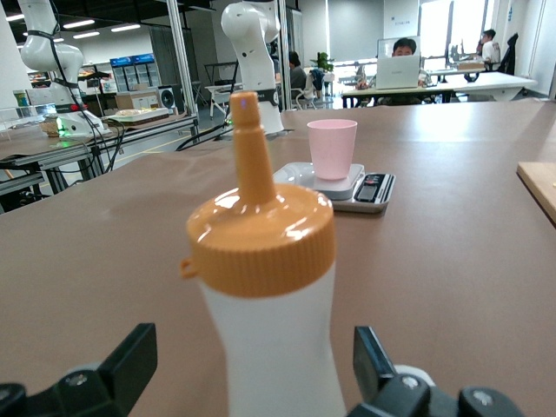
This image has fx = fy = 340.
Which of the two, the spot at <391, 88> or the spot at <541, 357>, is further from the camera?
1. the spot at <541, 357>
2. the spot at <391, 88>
2. the spot at <391, 88>
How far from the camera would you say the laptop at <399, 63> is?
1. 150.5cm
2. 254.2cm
2. 254.2cm
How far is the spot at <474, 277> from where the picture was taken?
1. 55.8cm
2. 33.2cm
2. 33.2cm
